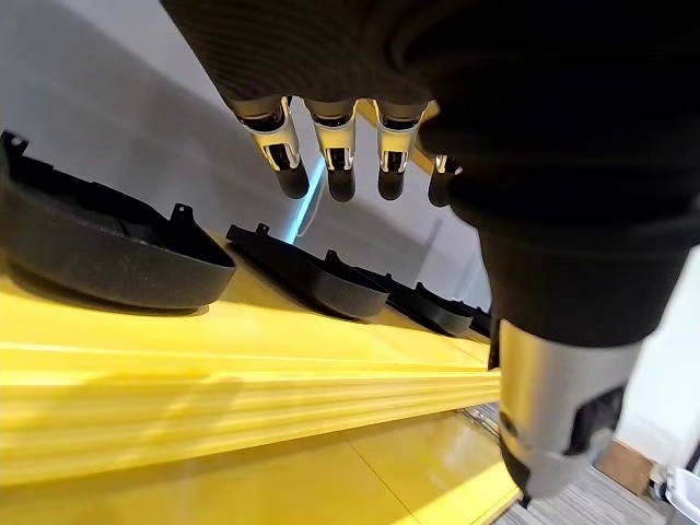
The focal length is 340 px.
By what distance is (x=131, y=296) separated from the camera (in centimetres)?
19.0

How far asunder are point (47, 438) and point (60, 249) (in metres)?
0.092

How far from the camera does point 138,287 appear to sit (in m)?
0.190

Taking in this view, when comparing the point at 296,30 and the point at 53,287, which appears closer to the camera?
the point at 296,30

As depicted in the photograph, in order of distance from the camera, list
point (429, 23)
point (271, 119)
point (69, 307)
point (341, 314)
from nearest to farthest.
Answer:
1. point (429, 23)
2. point (271, 119)
3. point (69, 307)
4. point (341, 314)

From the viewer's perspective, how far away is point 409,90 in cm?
7.9

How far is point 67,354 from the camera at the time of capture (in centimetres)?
14.0

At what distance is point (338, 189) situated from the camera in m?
0.211

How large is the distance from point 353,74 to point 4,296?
0.191 m

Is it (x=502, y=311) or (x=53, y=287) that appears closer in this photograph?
(x=502, y=311)

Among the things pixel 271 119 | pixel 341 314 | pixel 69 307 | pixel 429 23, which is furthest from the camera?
pixel 341 314

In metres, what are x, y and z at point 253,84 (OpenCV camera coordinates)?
(-0.026, -0.049, 0.086)

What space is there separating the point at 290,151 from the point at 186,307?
4.83 inches

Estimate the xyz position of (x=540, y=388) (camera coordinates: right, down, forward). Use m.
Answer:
(0.034, 0.020, 0.063)

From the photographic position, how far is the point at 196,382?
0.165 metres

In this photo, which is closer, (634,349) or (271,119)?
(634,349)

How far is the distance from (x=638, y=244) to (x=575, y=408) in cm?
3.2

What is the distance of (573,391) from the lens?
0.199 ft

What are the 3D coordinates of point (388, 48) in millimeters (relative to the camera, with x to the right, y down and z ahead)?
(5, -41, 61)

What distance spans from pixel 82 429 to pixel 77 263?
8.5cm

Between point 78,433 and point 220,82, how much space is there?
14.4 centimetres

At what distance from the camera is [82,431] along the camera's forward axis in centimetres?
13.8

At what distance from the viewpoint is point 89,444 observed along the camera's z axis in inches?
5.57
